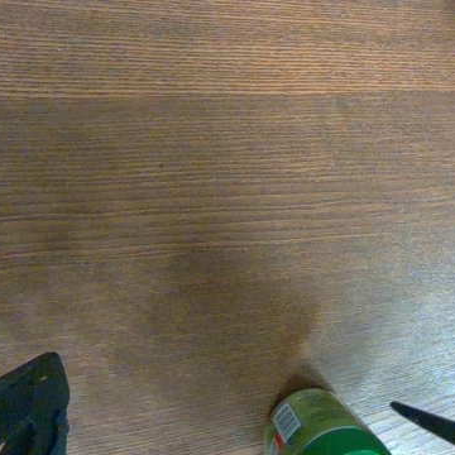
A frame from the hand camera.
In this image, the barcode label near <286, 421> sits on the gripper's right.
Along where the gripper points, the separation between its tips and the barcode label near <286, 421> is 0.112 m.
Aiming the end effector at the barcode label near <286, 421> requires, in the camera image, a move down.
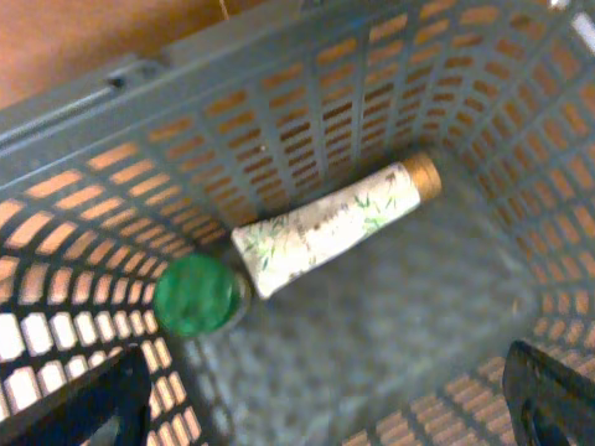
In this image, the round green-lidded container near <202, 291> sits on the gripper's left.
Along where the gripper points, the separation between its tips and the round green-lidded container near <202, 291> is 0.202 m.
Aiming the end effector at the grey basket near <558, 97> requires, in the camera image, a move up.
